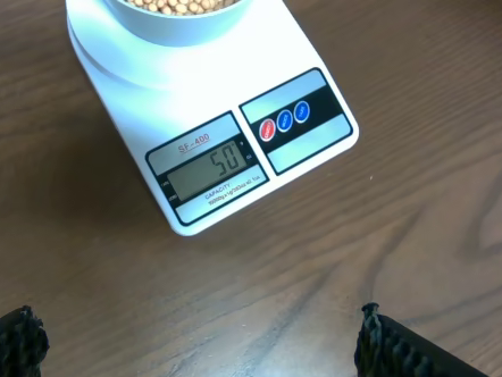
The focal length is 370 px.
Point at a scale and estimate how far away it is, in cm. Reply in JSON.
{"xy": [178, 80], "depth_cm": 24.4}
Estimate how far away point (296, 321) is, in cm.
25.1
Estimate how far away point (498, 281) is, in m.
0.267
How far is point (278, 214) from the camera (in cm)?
26.4
